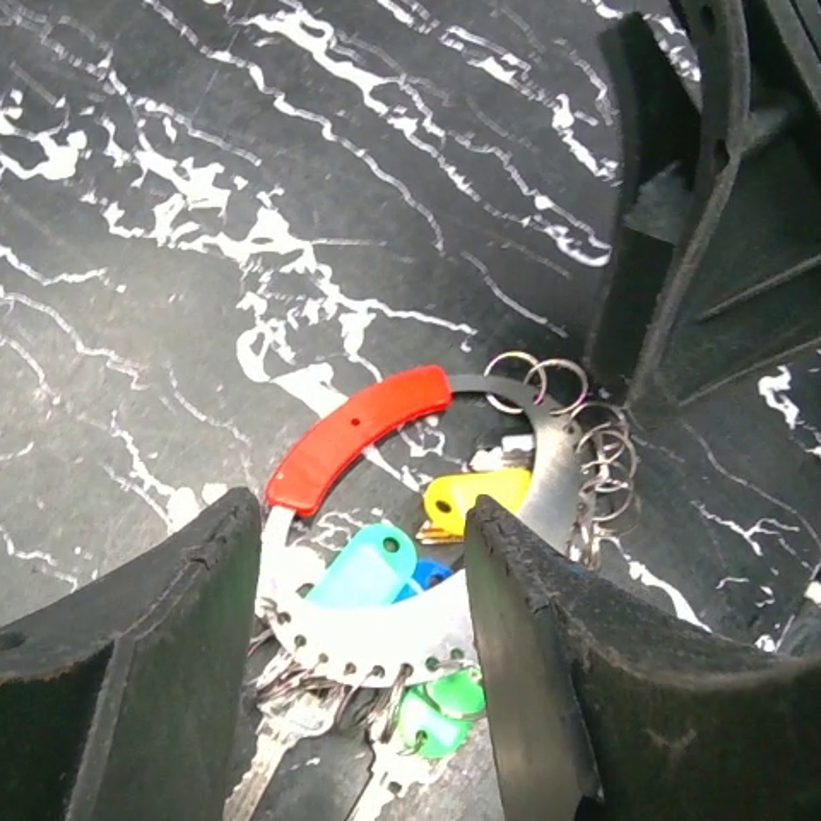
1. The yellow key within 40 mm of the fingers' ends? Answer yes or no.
No
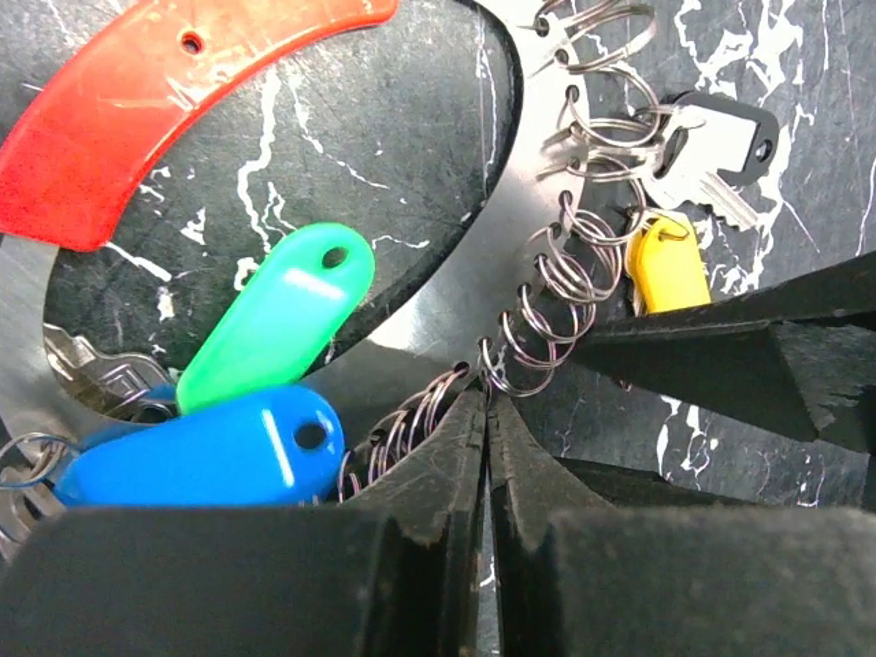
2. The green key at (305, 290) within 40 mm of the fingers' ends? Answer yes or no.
No
